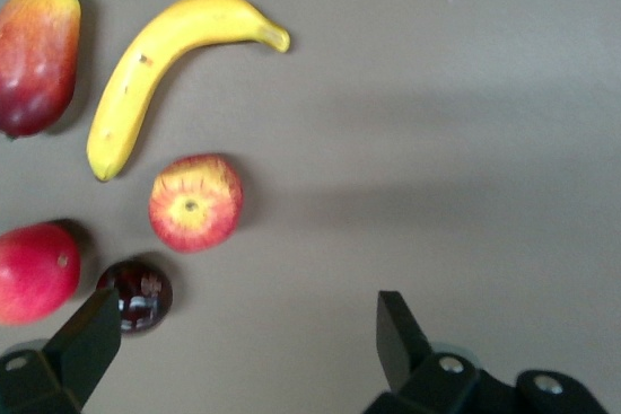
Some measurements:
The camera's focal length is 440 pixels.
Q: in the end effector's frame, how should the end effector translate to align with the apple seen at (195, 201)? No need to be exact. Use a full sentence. For a straight-on approach to the apple seen at (195, 201), shift the end effector 5 centimeters left and 1 centimeter up.
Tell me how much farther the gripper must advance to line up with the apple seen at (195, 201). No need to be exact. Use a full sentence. To be level with the apple seen at (195, 201), the gripper must still advance 15 centimeters.
